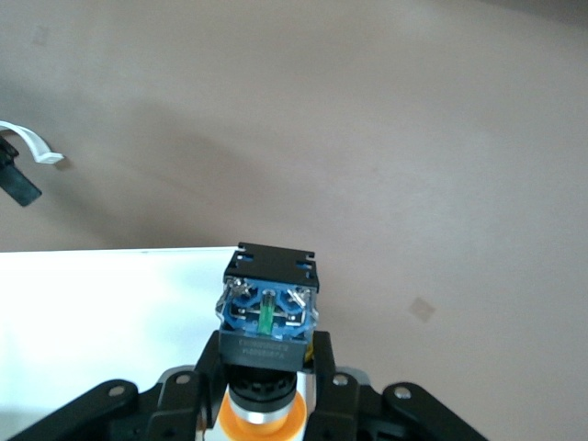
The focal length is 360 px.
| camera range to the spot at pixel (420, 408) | 101 mm |
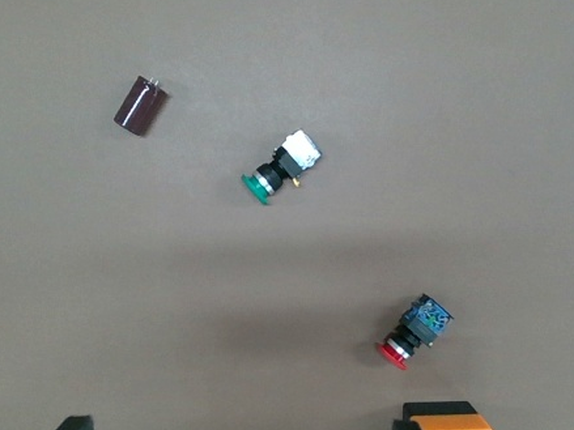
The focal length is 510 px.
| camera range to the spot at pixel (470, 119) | 526 mm |
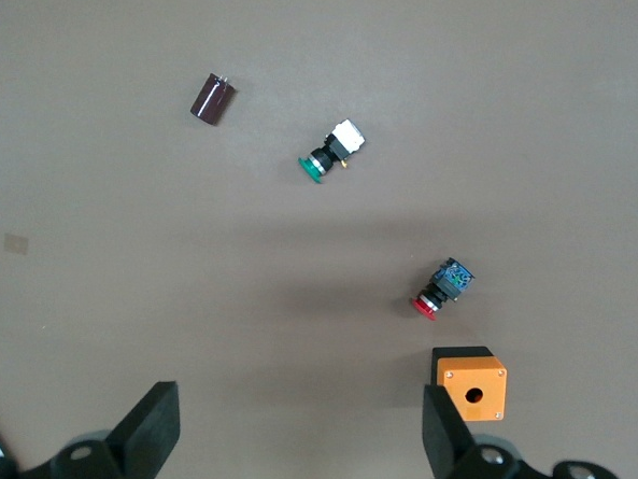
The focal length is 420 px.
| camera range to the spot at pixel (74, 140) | 517 mm |
